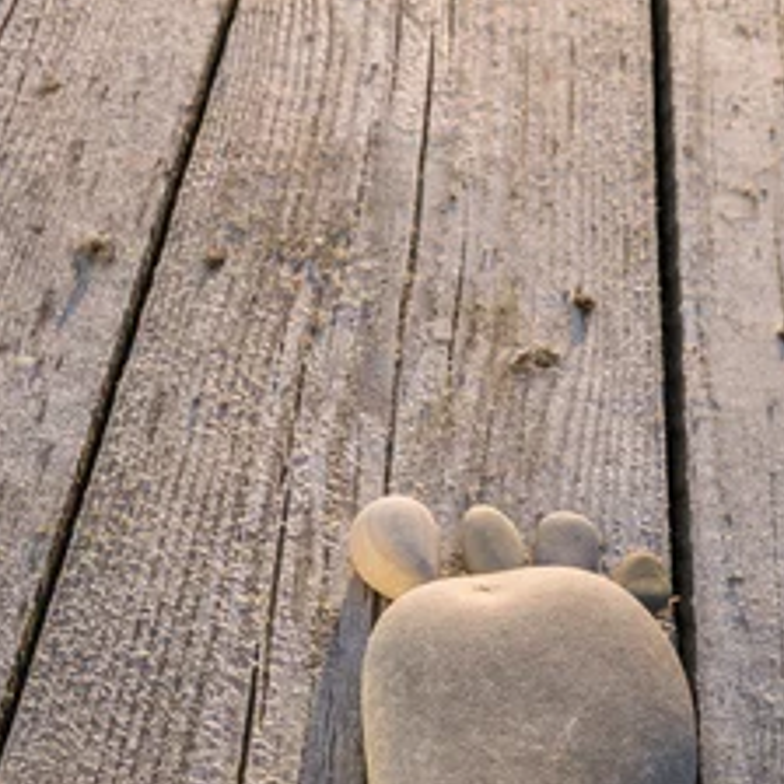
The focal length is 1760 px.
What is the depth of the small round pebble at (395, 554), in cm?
43.3
